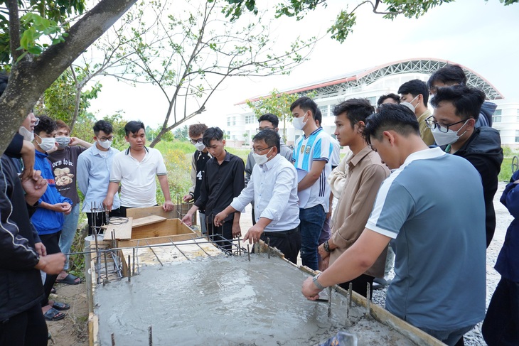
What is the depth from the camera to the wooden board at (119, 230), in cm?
306.6
